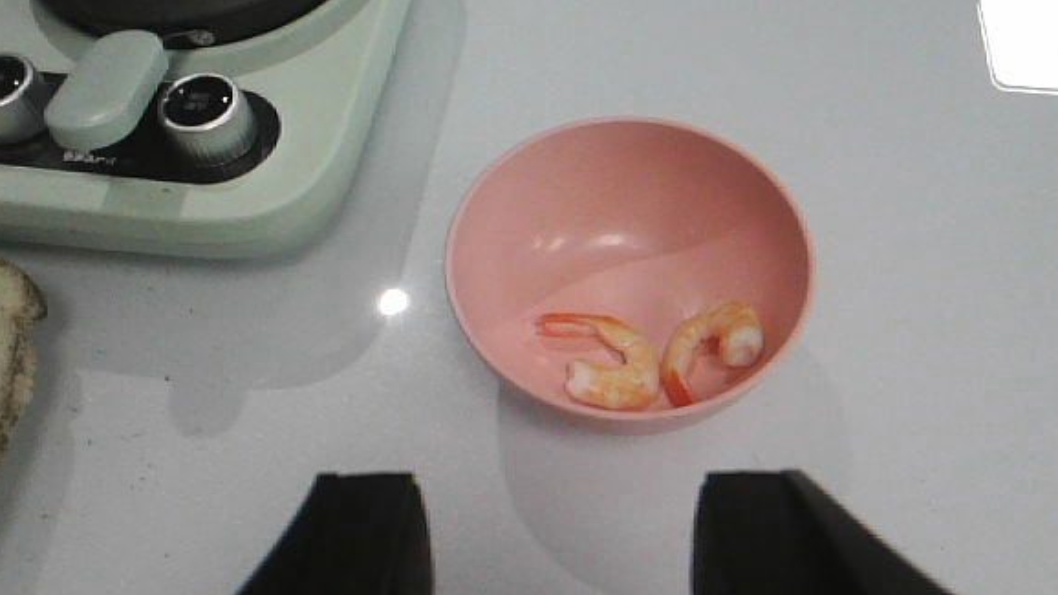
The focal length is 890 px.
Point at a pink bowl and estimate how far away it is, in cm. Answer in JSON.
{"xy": [645, 222], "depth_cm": 37.9}
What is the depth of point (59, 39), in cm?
39.1
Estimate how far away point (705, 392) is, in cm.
33.9
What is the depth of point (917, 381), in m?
0.356
